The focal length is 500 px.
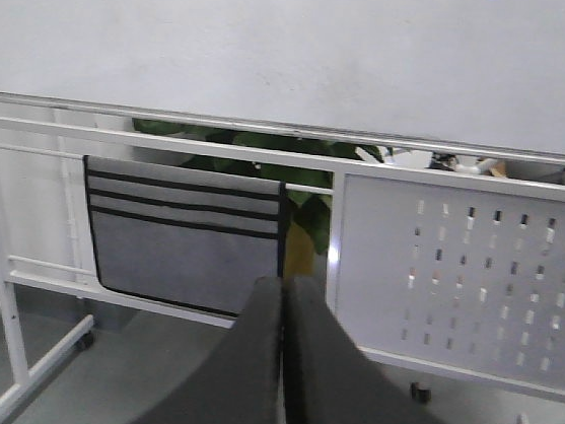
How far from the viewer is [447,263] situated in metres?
0.86

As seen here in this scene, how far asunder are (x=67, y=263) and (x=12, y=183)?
0.950 ft

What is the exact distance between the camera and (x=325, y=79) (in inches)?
31.21

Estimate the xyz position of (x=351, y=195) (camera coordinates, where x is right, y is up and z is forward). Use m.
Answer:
(0.118, 0.029, 0.860)

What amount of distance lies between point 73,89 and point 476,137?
711 millimetres

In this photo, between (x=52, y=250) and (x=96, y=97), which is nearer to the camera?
(x=96, y=97)

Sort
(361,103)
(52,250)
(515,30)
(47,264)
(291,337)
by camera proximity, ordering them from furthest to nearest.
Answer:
(52,250) > (47,264) > (361,103) > (515,30) > (291,337)

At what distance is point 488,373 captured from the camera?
36.36 inches

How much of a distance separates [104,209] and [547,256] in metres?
0.80

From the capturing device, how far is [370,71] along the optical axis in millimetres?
770

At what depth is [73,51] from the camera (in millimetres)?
895

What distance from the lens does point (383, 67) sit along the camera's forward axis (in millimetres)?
762

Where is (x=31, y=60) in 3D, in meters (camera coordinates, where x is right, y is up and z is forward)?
(-0.464, 0.281, 0.925)

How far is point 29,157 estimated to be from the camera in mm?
1456

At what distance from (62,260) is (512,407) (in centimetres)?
137.3

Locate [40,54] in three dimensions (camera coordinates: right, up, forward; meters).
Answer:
(-0.445, 0.290, 0.916)

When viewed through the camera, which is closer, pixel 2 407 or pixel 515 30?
pixel 515 30

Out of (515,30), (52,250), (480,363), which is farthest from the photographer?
(52,250)

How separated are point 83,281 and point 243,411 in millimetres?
1279

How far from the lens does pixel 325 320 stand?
9.5 centimetres

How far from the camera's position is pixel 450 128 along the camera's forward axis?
0.77m

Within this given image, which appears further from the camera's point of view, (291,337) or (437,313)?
(437,313)

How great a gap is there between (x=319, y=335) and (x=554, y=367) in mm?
947
